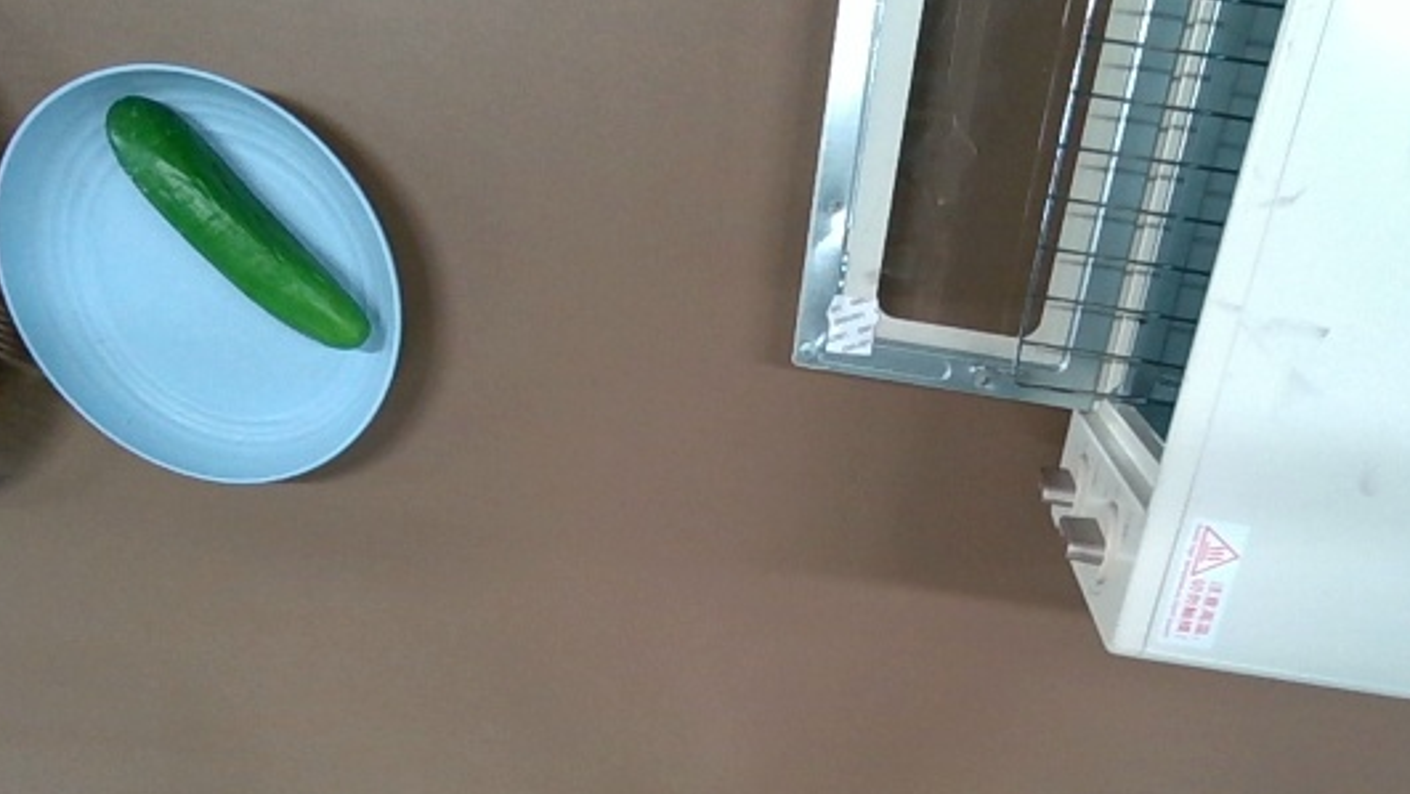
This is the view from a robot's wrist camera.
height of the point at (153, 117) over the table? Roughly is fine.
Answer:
3cm
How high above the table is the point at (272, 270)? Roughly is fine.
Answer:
4cm
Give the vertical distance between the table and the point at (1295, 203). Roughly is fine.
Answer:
21cm
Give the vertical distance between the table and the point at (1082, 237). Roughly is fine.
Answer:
2cm
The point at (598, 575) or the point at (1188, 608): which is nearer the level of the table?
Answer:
The point at (598, 575)
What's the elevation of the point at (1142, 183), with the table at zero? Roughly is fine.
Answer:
2cm
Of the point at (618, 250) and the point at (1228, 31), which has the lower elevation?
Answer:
The point at (618, 250)
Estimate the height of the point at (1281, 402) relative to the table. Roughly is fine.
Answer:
21cm
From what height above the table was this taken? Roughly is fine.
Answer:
58cm
